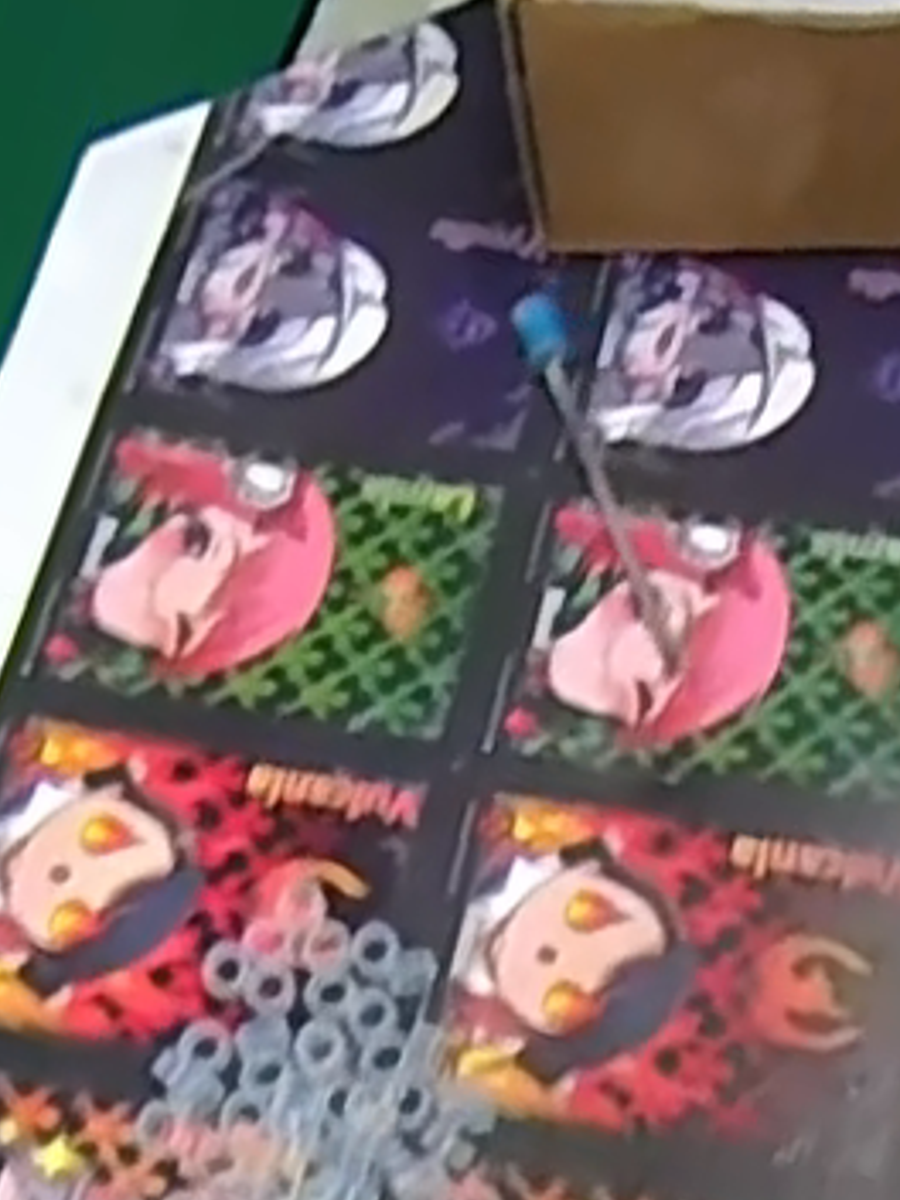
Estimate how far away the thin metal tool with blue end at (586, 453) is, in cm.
38.3
